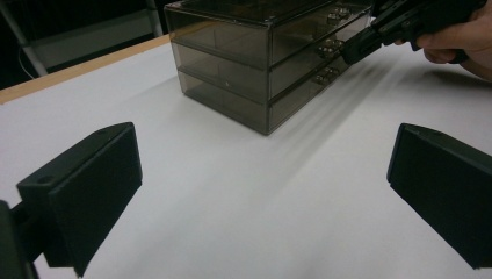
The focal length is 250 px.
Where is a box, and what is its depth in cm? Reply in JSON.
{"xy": [257, 48], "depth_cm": 20.1}
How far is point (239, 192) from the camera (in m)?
0.202
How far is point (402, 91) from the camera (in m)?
0.307
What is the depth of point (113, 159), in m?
0.074
